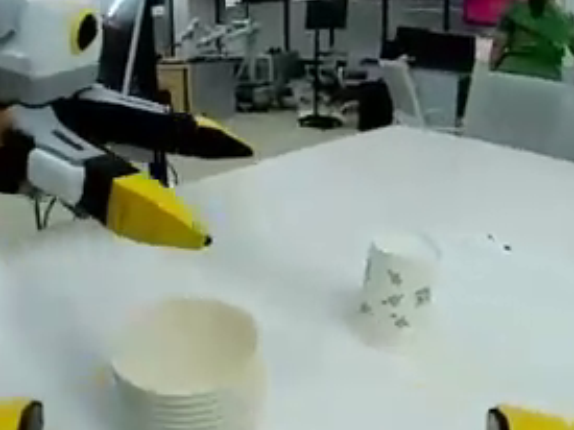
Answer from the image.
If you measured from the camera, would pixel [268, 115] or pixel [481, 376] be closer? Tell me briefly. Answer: Pixel [481, 376].
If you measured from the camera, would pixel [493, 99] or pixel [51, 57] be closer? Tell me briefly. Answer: Pixel [51, 57].
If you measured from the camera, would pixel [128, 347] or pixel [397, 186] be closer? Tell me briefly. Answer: Pixel [128, 347].
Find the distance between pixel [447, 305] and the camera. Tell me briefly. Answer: Maybe 16.2 inches.
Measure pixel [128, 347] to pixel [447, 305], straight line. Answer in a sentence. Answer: I'd say 12.6 inches.
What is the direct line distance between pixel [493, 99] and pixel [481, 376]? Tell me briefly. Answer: About 38.3 inches apart.
